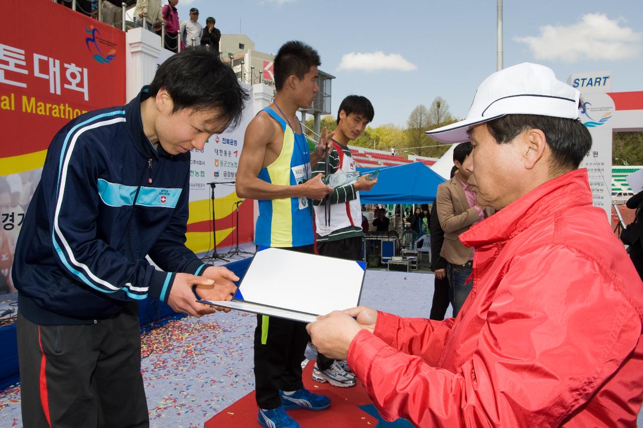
Operator: Which is the more faraway one, the white baseball cap seen at 515,99 or the white certificate folder seen at 296,285?
Robot: The white certificate folder.
Operator: how far away is the spot at 343,241 from the camera in this shot
Robot: The camera is 2.41 m from the spot at 343,241.
Operator: what is distance of the blue running shoe seen at 304,400 to the camera
Robot: 2.09 m, roughly.
Operator: Report the depth value at the spot at 167,199.
Robot: 1.50 m.
